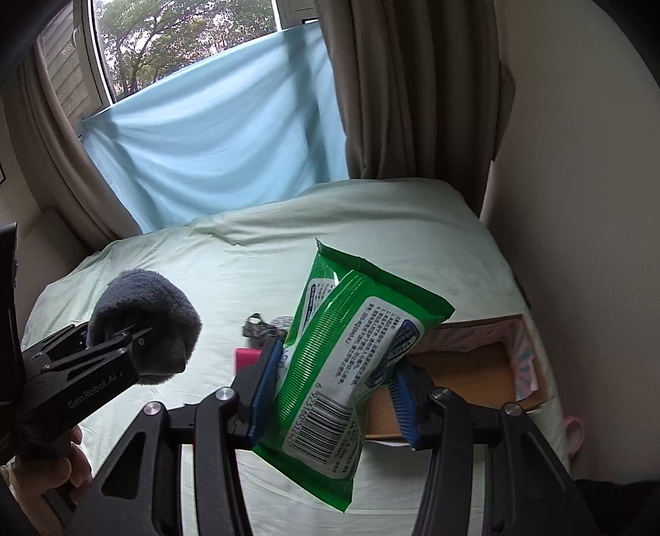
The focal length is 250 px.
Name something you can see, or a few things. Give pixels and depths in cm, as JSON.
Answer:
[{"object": "glossy green wipes pack", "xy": [346, 363], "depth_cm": 8.4}]

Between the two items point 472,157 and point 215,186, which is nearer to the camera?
point 472,157

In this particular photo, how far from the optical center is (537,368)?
11.35 inches

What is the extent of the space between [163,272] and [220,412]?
857mm

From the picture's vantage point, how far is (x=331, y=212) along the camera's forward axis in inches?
28.38

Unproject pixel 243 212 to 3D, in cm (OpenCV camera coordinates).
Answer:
(-28.6, -22.2, 78.0)

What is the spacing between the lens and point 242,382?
0.267 ft

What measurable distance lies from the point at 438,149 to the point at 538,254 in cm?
49.6

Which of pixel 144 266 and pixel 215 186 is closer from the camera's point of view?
pixel 144 266

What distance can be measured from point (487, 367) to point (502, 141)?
71.6 centimetres

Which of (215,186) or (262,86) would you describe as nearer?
(262,86)

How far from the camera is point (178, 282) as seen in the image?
2.245 feet

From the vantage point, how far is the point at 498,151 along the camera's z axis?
64.6cm

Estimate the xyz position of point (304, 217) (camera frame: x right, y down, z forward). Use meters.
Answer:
(-0.079, -0.183, 0.728)

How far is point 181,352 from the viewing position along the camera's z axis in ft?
0.544

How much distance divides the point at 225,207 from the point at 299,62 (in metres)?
0.711

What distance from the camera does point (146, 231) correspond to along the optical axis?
3.650 ft

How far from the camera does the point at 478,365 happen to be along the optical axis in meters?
0.399
